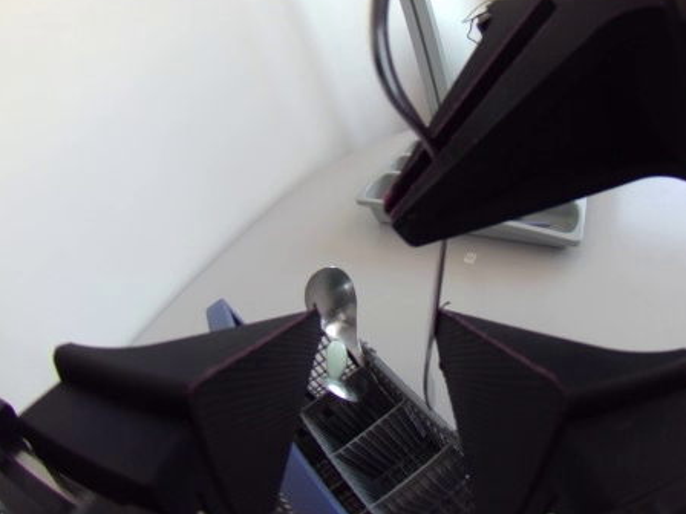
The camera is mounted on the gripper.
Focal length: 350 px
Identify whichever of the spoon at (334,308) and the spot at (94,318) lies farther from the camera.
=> The spot at (94,318).
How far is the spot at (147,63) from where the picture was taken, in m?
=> Approximately 0.507m.
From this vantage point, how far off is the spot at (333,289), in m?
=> Approximately 0.245m.
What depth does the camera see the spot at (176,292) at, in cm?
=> Approximately 67.7cm.
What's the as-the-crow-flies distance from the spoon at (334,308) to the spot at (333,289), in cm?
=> Approximately 1.5cm.
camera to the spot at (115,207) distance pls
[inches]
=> Approximately 21.5in.
